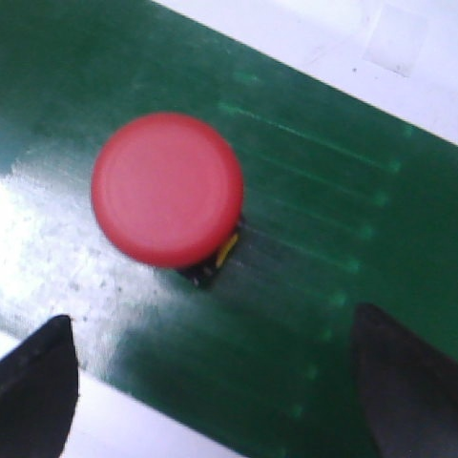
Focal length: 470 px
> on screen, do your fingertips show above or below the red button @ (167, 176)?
The fingertips appear below the red button @ (167, 176) in the camera image.
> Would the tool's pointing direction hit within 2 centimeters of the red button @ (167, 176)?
No.
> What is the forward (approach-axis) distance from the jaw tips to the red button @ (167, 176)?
1 centimeter.
